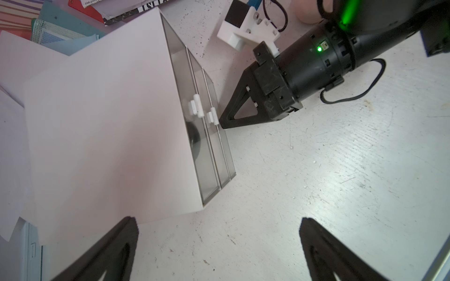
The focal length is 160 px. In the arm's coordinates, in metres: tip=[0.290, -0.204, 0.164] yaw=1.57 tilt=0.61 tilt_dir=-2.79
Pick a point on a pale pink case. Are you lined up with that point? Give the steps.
Pale pink case: at (307, 13)
Where the gripper would land, going straight down: (248, 182)
Error right in the image ≈ 0.093 m
Error up in the image ≈ 0.233 m
Image right, in the arm's axes = (cos(yaw), sin(yaw)) = (cos(1.57), sin(1.57)) = (0.001, 1.000)
Image up, in the arm's axes = (-sin(yaw), cos(yaw)) = (-1.000, 0.001)
Move = error right × image right + error up × image up = 0.093 × (0.001, 1.000) + 0.233 × (-1.000, 0.001) = (-0.233, 0.093) m
Target = tip + move = (0.290, -0.204) + (-0.233, 0.093) = (0.057, -0.111) m
Distance to move = √((-0.233)² + 0.093²) = 0.251 m
Lined up (within 0.02 m)? 0.251 ≥ 0.02, so no
